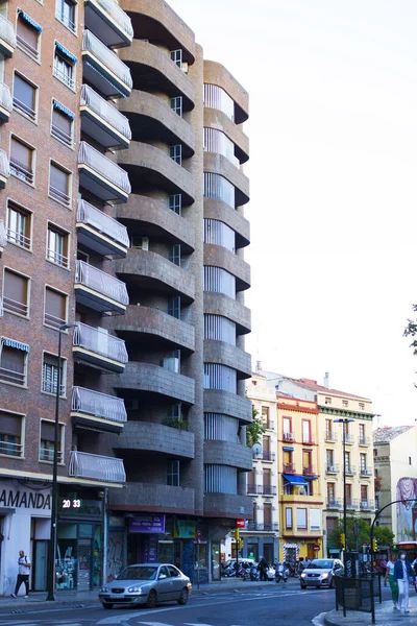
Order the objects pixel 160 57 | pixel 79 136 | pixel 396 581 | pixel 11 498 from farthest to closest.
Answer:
pixel 160 57
pixel 79 136
pixel 11 498
pixel 396 581

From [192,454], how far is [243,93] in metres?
25.0

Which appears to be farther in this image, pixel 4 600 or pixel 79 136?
pixel 79 136

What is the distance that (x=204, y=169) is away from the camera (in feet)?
183

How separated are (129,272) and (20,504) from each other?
14151 mm

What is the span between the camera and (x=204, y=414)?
174 ft

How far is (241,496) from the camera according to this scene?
2153 inches

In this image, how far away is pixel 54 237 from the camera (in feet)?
131

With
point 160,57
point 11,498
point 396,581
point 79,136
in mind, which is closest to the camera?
point 396,581

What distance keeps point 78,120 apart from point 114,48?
7.37 m

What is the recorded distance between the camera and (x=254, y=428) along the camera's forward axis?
66938 mm

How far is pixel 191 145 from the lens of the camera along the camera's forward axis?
173 feet

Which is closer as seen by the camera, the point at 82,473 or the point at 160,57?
the point at 82,473

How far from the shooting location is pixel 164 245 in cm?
5128

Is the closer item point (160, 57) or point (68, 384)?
point (68, 384)

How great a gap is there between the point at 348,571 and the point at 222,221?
27.5 metres

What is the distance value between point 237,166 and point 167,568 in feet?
109

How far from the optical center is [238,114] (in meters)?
62.3

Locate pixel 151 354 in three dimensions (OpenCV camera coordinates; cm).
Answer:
(-288, 209, 4922)

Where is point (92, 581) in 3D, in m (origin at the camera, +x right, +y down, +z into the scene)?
(-5.01, 11.56, 41.75)

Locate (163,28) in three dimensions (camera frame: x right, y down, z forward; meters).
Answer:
(-2.39, -14.99, 51.16)

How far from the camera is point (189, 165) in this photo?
5356cm

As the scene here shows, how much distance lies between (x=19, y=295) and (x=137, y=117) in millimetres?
15601
